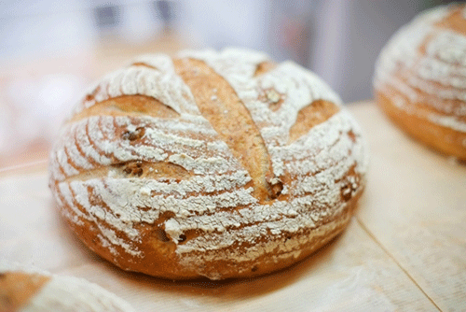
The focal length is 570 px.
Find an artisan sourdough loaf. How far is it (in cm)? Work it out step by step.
Location: (207, 166)
Opposite edges: (50, 172), (366, 158)
Apparent size = sqrt((366 - 50)**2 + (172 - 158)**2) = 316 px
Real size ~ 21.5 cm
Distance = focal length * real size / apparent size = 570 * 21.5 / 316 = 38.8 cm
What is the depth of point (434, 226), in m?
0.440
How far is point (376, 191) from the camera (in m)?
0.482
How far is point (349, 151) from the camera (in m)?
0.421
